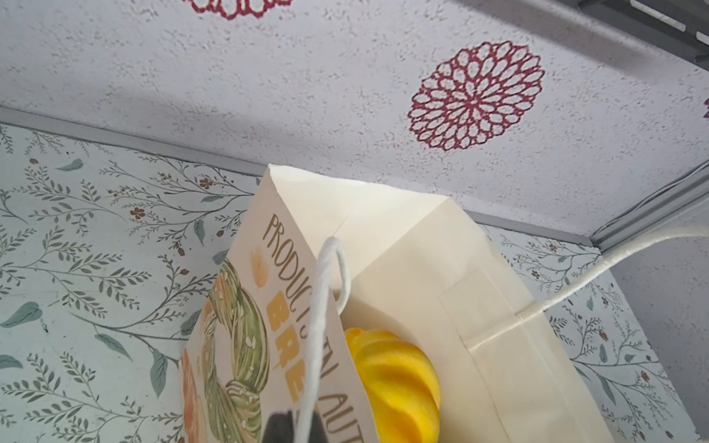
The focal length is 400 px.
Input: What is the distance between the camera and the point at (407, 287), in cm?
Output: Around 26.2 cm.
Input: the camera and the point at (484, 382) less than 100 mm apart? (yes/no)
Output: No.
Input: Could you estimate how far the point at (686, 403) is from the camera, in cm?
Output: Around 74.6 cm.
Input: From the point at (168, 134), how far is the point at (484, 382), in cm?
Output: Around 45.5 cm.
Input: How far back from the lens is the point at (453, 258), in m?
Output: Around 0.243 m.
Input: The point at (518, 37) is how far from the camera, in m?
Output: Around 0.492 m.
